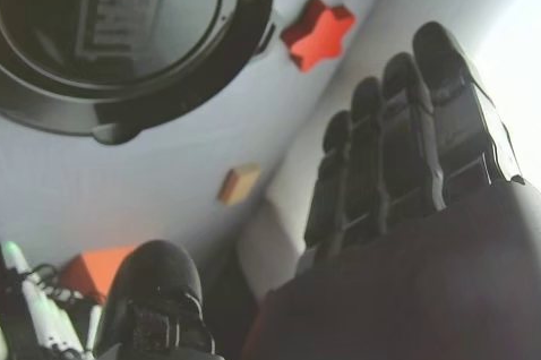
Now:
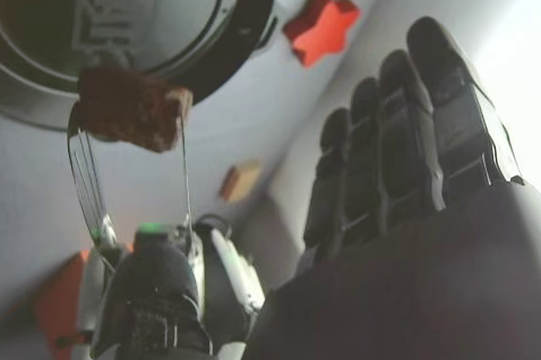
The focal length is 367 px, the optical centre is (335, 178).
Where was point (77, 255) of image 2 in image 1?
[78, 256]
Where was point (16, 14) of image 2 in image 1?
[23, 23]
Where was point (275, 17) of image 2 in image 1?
[273, 24]
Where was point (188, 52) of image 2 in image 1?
[188, 58]
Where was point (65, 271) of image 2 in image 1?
[68, 271]
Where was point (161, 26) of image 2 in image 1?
[162, 34]
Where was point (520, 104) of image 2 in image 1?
[512, 108]
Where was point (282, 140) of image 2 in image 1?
[280, 144]
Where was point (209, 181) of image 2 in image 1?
[209, 184]
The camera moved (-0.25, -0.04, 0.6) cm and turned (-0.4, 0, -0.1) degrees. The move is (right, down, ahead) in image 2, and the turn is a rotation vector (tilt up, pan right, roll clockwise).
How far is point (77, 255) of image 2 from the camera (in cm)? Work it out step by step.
In image 1: (78, 256)
Lens distortion: small
With the camera's turn undone = (78, 256) rotated by (0.4, 0, 0.1) degrees = (78, 253)
Shift in y = 253 - 255 = -2 px, too small to triangulate
Estimated depth ~ 33.0 cm
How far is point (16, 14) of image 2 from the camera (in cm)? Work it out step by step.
In image 1: (23, 23)
Lens distortion: too large to triangulate
Estimated depth ~ 14.9 cm
